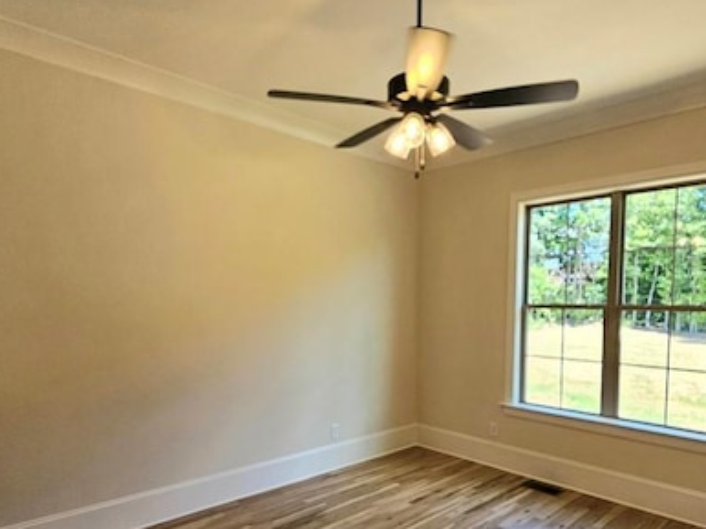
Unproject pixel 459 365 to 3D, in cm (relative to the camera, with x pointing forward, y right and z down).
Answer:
(442, 101, 96)

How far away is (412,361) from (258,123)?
8.41 feet

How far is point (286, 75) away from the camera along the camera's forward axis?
320cm

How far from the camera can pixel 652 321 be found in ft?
11.1

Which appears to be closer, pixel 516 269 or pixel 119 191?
pixel 119 191

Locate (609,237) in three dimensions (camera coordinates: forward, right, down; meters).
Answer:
(3.66, 1.95, -0.18)

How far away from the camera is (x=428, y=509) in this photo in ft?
10.3

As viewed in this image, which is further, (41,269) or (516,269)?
(516,269)

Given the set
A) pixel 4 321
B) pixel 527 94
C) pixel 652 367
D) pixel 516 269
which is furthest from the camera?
pixel 516 269

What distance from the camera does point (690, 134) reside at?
10.7 feet

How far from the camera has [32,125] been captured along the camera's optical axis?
109 inches

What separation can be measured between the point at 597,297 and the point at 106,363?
11.4 ft

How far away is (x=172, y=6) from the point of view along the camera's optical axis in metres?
2.54

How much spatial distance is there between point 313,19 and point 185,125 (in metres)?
1.20

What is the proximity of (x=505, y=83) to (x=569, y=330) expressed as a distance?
195cm

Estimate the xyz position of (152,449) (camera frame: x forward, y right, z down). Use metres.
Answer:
(3.00, -1.27, 1.19)

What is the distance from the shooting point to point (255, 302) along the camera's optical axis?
359 cm

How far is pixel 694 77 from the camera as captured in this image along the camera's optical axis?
3128 millimetres

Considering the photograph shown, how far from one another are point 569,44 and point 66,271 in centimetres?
306

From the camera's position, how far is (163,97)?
3.26 metres

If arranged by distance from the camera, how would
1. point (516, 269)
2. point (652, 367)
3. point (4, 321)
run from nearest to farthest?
1. point (4, 321)
2. point (652, 367)
3. point (516, 269)

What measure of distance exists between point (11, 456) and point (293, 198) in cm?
245
